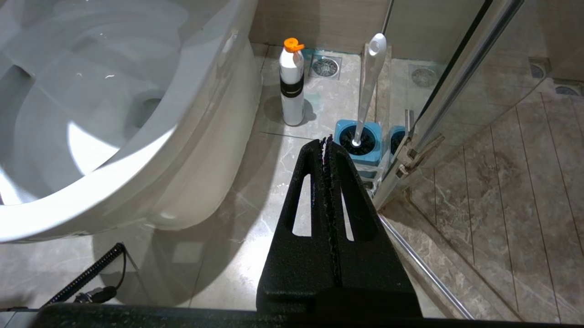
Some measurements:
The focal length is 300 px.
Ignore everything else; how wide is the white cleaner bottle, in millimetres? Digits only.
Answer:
54
